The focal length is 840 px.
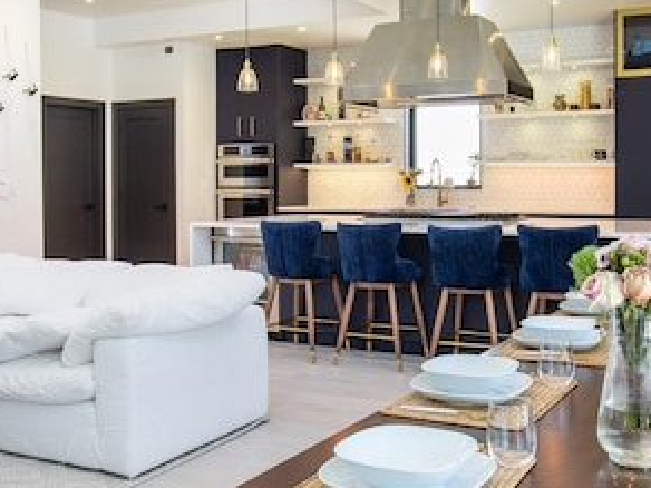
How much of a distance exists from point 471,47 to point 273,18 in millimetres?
2993

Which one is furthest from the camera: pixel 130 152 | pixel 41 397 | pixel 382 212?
pixel 130 152

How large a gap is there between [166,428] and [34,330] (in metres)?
0.71

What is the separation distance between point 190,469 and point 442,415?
221 cm

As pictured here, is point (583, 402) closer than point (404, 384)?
Yes

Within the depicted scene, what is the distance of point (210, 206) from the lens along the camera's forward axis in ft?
33.5

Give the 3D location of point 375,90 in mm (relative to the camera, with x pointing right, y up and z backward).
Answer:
(398, 1212, -6563)

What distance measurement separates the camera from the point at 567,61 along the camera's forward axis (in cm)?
828

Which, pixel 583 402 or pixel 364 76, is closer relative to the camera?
pixel 583 402

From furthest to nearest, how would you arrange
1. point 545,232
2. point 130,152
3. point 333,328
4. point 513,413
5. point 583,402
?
1. point 130,152
2. point 333,328
3. point 545,232
4. point 583,402
5. point 513,413

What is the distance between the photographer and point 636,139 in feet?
25.4

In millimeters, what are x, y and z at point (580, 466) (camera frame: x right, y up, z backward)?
(430, -374, -1413)

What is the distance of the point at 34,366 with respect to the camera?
3.70 metres

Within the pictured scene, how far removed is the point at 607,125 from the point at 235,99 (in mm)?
4297

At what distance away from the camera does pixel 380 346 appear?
6062 millimetres

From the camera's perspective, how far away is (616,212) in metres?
7.98

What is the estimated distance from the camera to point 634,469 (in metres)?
1.39

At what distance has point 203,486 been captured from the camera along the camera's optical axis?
3435 mm

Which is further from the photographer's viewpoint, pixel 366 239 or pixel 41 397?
pixel 366 239

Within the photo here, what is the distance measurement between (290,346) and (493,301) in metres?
1.64

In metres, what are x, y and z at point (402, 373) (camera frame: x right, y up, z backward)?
(0.50, -0.82, -5.40)

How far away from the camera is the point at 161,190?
9.92 m

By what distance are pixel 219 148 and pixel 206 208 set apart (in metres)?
0.74
